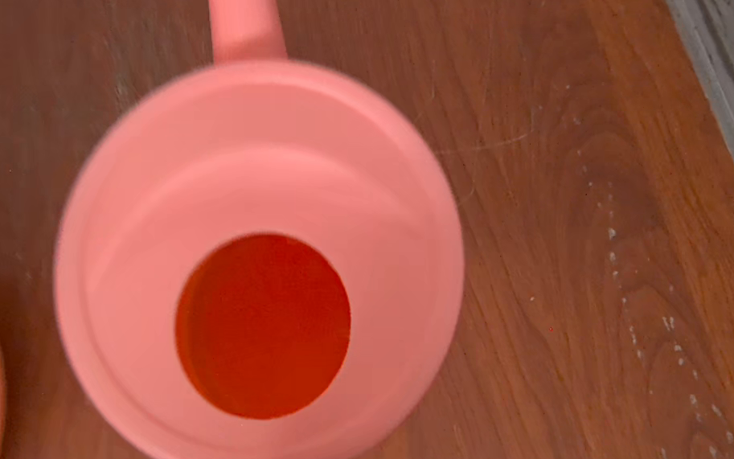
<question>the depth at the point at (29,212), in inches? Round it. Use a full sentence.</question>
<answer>Seen from the camera, the point at (29,212) lies at a depth of 9 in.</answer>
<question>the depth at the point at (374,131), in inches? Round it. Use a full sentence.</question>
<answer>Seen from the camera, the point at (374,131) lies at a depth of 5 in.</answer>
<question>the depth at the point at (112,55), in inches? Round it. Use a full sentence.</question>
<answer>Seen from the camera, the point at (112,55) lies at a depth of 10 in.</answer>
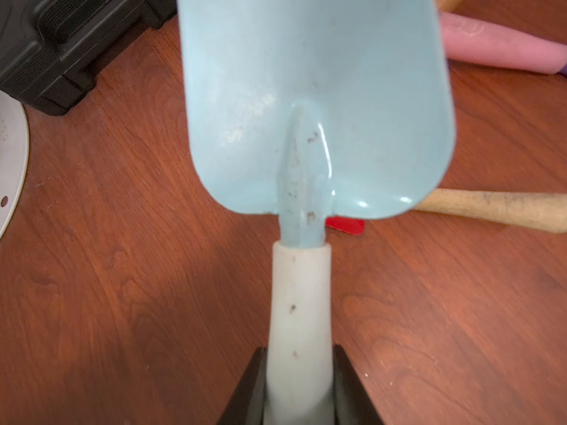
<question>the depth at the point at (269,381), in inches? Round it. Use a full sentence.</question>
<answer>Seen from the camera, the point at (269,381) lies at a depth of 3 in.</answer>
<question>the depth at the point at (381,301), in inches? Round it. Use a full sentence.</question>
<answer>Seen from the camera, the point at (381,301) lies at a depth of 7 in.</answer>
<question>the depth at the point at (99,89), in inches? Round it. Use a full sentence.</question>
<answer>Seen from the camera, the point at (99,89) lies at a depth of 12 in.</answer>
